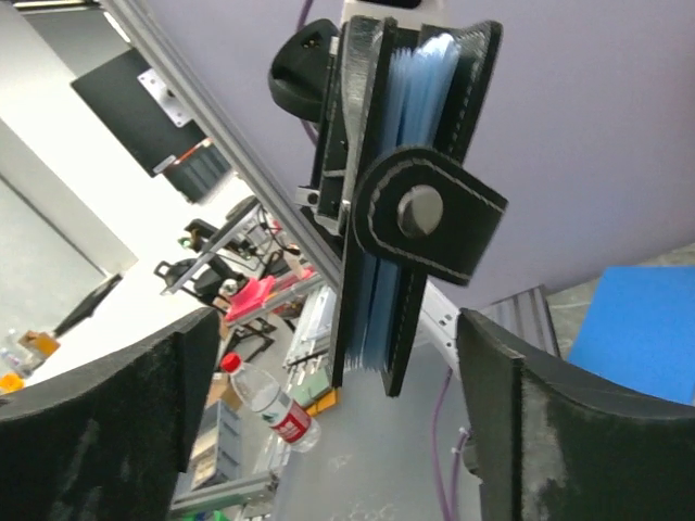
[request] Say the depth of the point at (437, 243).
[reply] I'd say 0.100 m.
[request] From the camera, how far is the point at (594, 455)?
[reply] 0.062 m from the camera.
[request] Can you tell if the point at (226, 87) is closer to the camera than the point at (199, 287)?
[reply] Yes
[request] In this image, is the point at (606, 295) over 1 m away from the camera?
[reply] No
[request] Not the pixel distance, the real one: how far is the point at (226, 87) from the point at (594, 455)?
[reply] 0.761 m
[request] How far away from the viewer does the point at (285, 169) sit?
[reply] The camera is 0.784 m from the point at (285, 169).
[request] Calculate the distance from the point at (64, 284) to the point at (437, 243).
[reply] Around 3.406 m, point to point.
